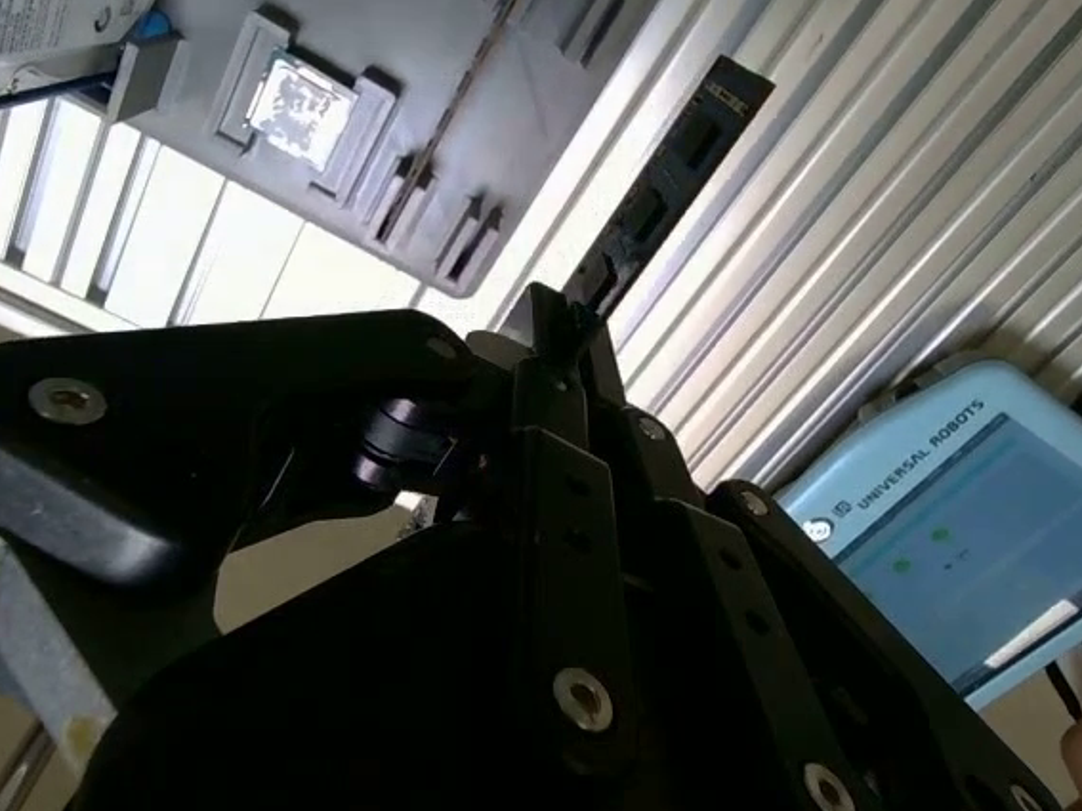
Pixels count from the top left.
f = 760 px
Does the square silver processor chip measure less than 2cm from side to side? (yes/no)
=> No.
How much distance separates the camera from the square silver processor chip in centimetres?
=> From the lens, the square silver processor chip is about 30.9cm away.
